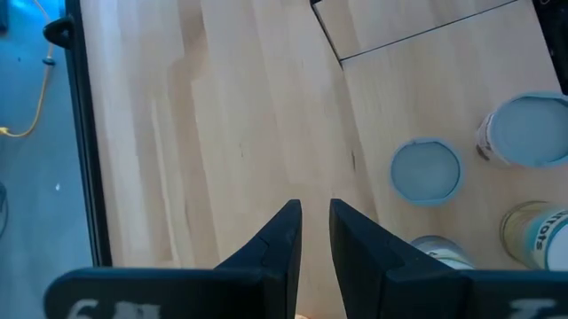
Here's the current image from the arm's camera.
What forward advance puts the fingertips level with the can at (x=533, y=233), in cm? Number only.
10.2
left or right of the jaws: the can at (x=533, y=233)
right
